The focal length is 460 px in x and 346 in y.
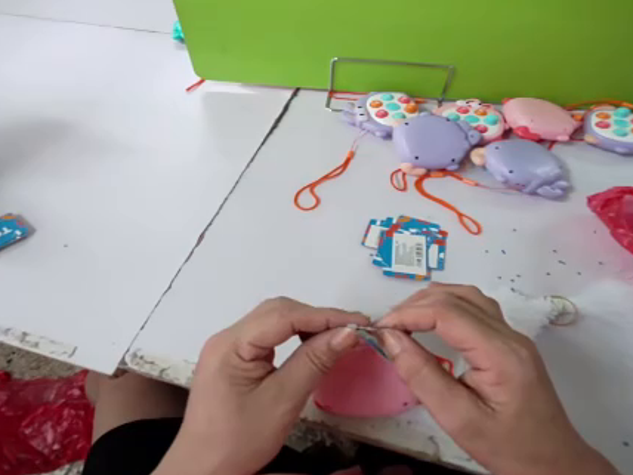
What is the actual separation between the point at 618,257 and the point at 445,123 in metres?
0.230

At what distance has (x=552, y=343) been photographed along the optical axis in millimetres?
409

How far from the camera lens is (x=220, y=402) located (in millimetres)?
255

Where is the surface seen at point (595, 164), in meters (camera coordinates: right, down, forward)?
(0.311, -0.111, 0.519)

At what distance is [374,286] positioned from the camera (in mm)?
427

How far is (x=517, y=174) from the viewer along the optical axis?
0.471 m

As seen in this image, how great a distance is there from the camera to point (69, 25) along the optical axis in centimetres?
70.5

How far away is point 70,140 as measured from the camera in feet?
1.782

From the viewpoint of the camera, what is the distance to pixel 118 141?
1.783 feet

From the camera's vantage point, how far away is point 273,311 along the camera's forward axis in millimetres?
274

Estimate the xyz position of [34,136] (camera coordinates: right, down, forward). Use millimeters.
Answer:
(-360, -168, 546)

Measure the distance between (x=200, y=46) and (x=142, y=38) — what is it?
0.275m

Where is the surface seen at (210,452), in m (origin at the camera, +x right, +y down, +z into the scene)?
(-0.051, 0.128, 0.254)

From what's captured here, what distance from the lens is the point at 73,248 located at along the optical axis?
45.6cm
